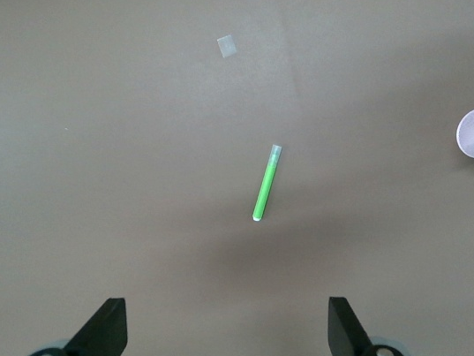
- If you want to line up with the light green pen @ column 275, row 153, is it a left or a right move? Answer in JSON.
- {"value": "right"}
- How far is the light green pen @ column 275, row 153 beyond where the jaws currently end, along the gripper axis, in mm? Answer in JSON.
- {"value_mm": 404}
